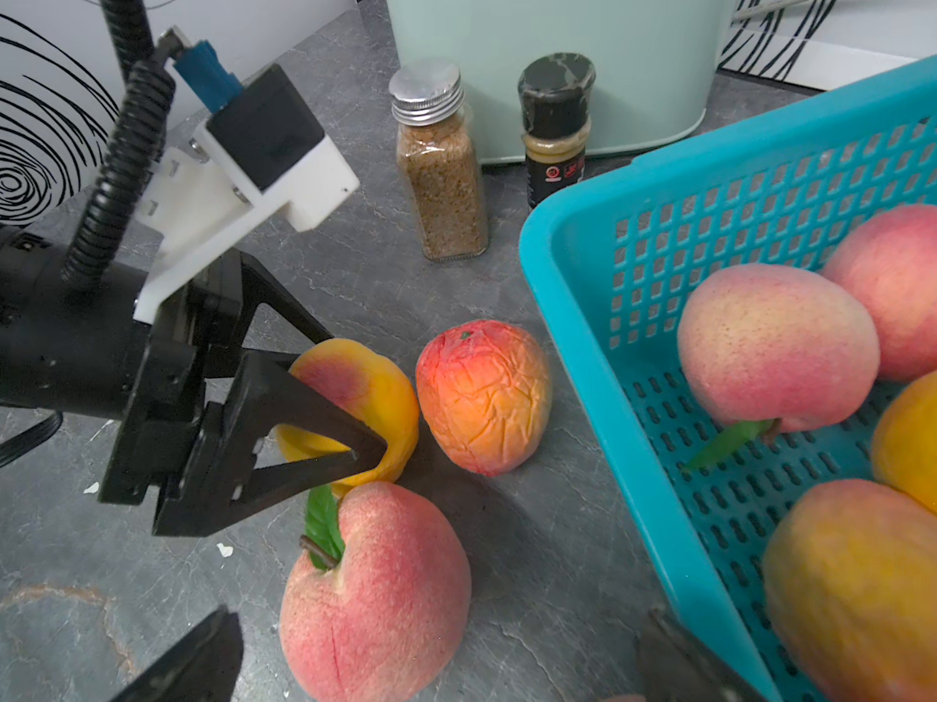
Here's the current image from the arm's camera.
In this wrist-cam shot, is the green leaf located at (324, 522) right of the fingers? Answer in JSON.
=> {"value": false}
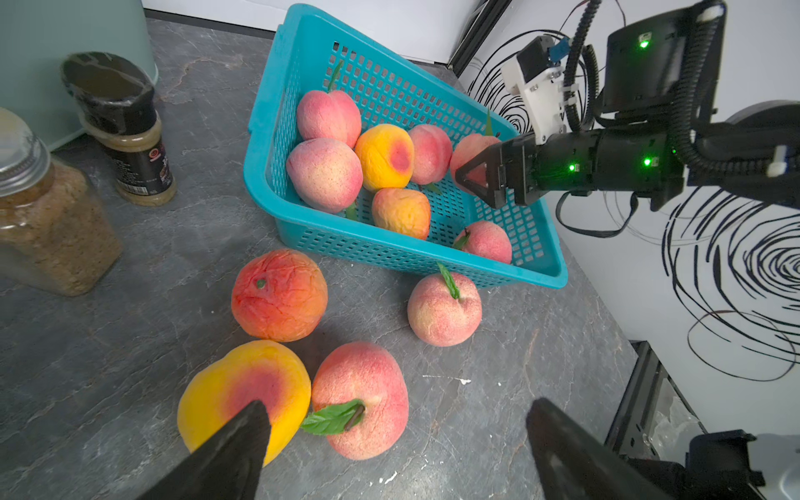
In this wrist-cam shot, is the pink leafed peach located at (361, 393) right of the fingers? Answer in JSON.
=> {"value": false}
